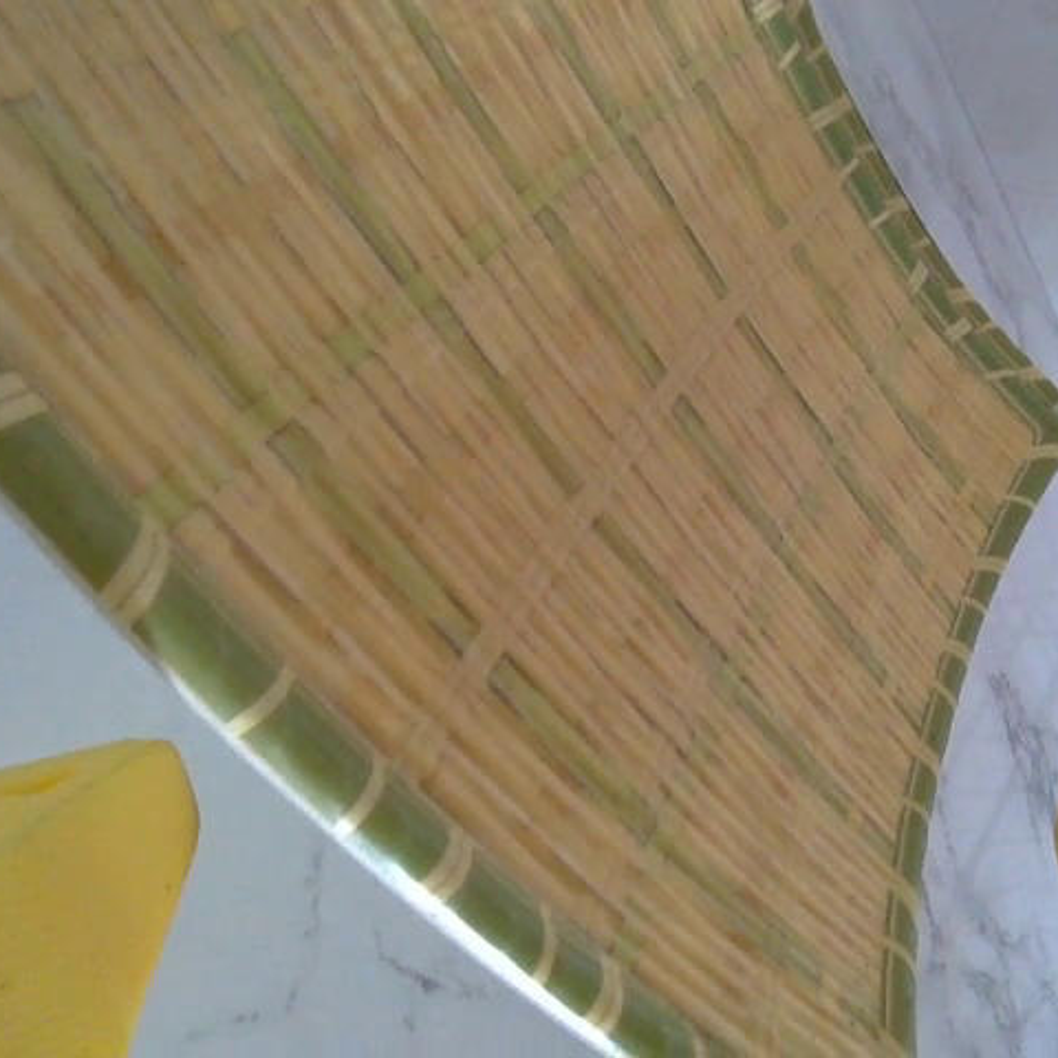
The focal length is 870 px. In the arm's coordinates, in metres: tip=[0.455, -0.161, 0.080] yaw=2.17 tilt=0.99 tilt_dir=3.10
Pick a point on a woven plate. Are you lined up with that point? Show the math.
Woven plate: pixel (501, 384)
Where the gripper would land, going straight down: (439, 774)
Gap right in the picture ≈ 0.013 m
Gap up in the picture ≈ 0.065 m
Picture right, in the arm's axes = (cos(yaw), sin(yaw)) = (cos(2.17), sin(2.17)) = (-0.564, 0.826)
Picture up, in the arm's axes = (-sin(yaw), cos(yaw)) = (-0.826, -0.564)
Move = gap right * picture right + gap up * picture up = 0.013 * (-0.564, 0.826) + 0.065 * (-0.826, -0.564) = (-0.061, -0.026) m
Goal = tip + move = (0.455, -0.161) + (-0.061, -0.026) = (0.394, -0.187) m
Length of the move = sqrt((-0.061)^2 + (-0.026)^2) = 0.066 m
Lined up (within 0.02 m)? 0.066 >= 0.02, so no
